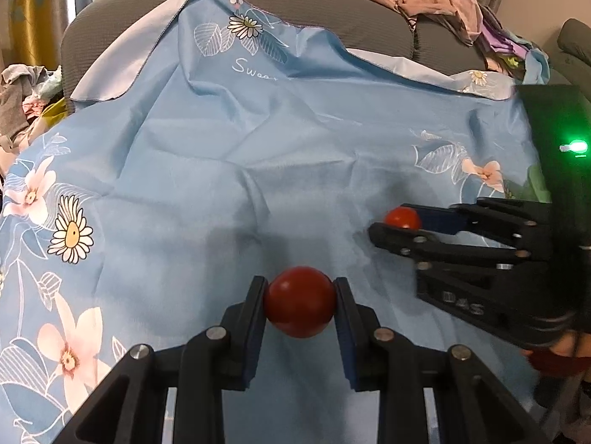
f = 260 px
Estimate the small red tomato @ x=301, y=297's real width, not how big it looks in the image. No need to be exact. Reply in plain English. I'd put it at 0.03 metres.
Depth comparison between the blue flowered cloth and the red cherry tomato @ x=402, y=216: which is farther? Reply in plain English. The blue flowered cloth is the more distant one.
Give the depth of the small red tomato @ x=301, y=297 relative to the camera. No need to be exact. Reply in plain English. About 0.10 metres from the camera.
